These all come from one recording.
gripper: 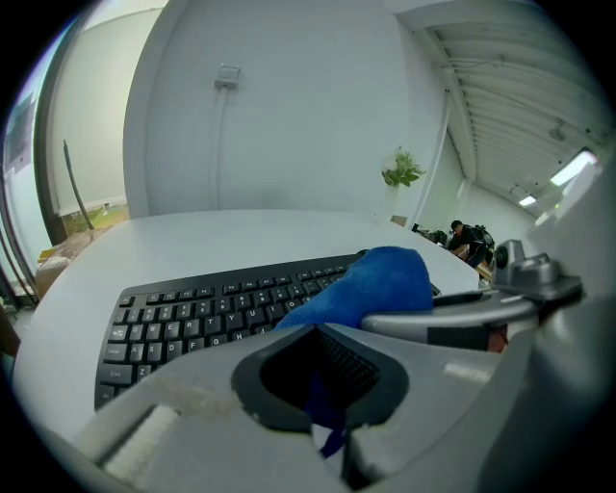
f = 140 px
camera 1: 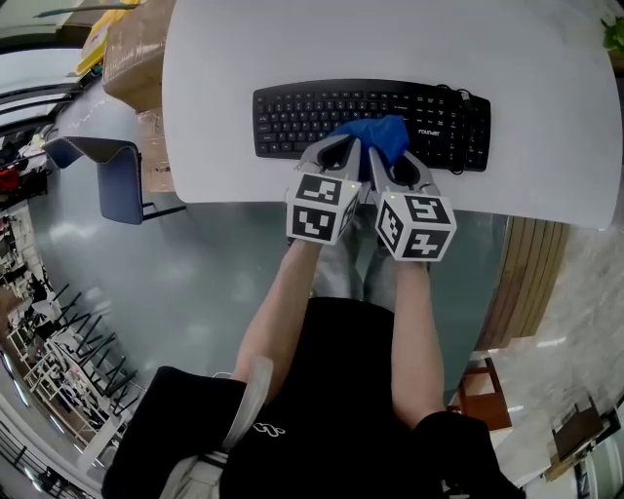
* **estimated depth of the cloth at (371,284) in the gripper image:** 3.8 inches
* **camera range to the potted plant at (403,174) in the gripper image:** 17.1 inches
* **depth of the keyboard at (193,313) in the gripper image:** 4.1 inches
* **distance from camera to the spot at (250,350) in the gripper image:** 2.5 inches
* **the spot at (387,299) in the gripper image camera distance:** 3.6 inches
